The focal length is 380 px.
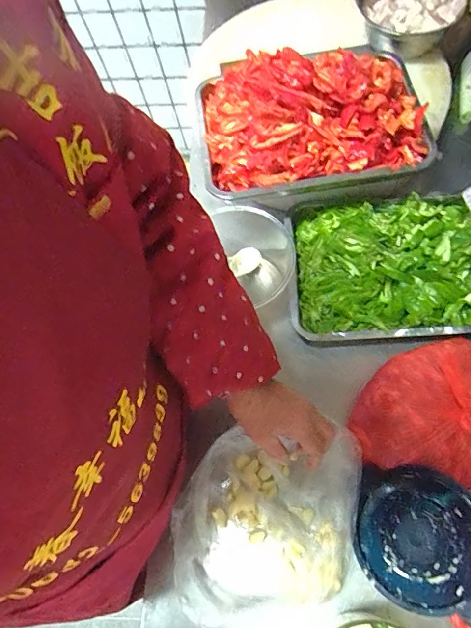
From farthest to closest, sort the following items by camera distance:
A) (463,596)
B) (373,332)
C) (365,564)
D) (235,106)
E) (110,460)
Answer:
(235,106) > (373,332) > (365,564) > (463,596) > (110,460)

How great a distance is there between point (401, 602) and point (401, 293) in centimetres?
41.7

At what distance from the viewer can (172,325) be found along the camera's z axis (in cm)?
37.1

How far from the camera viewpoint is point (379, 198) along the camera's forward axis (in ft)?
2.154

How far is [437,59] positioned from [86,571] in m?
0.927

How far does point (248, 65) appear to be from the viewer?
638mm

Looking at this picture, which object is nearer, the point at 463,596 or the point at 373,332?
the point at 463,596

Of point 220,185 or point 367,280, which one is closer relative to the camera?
point 367,280

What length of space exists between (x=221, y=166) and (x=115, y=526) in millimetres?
510

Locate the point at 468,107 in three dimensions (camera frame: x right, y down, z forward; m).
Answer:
(0.446, -0.380, 0.746)

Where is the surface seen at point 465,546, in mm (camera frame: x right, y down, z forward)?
(270, 273, 382)

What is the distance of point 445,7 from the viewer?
2.405 ft

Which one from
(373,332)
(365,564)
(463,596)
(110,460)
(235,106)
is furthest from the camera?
(235,106)

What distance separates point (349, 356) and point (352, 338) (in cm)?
3.9

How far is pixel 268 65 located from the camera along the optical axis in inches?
23.45

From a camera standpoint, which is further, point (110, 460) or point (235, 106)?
point (235, 106)

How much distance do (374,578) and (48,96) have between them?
1.821 ft

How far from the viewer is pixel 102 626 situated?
1.067 meters

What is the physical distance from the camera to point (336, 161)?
59.7 cm

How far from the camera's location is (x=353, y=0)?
0.767m

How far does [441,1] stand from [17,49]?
2.756 feet

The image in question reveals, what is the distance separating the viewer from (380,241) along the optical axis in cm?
58.1

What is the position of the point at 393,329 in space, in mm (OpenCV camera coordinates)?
(239, 26, 551)
